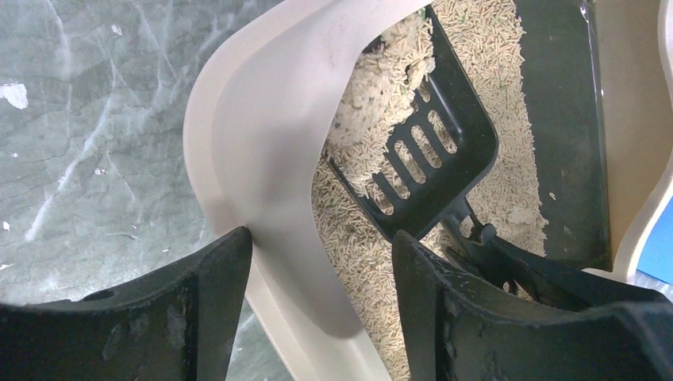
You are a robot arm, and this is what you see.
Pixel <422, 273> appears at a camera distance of 9.8 centimeters.
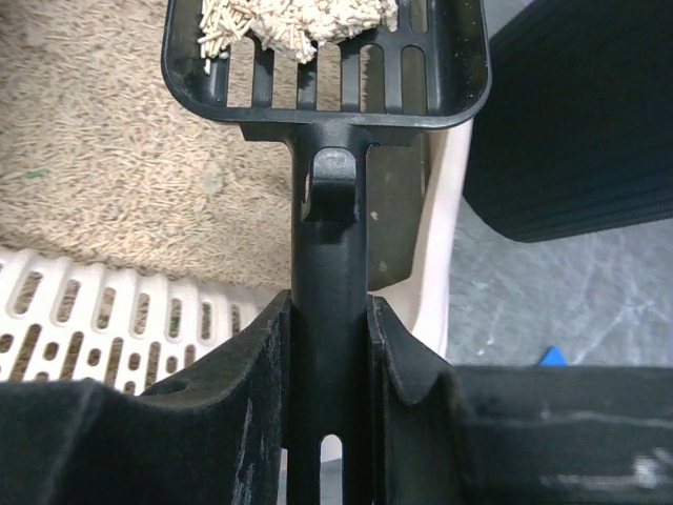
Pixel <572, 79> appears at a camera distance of 28.3 centimeters.
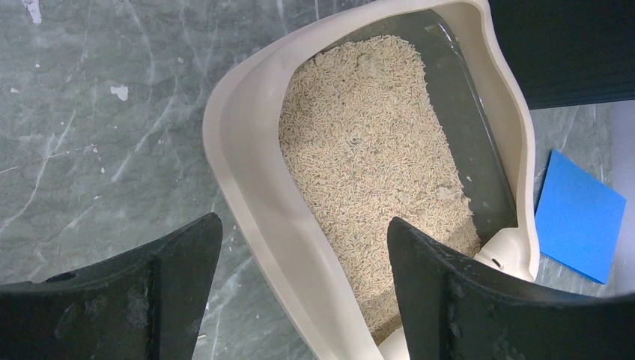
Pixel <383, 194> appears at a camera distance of 34.7 centimeters.
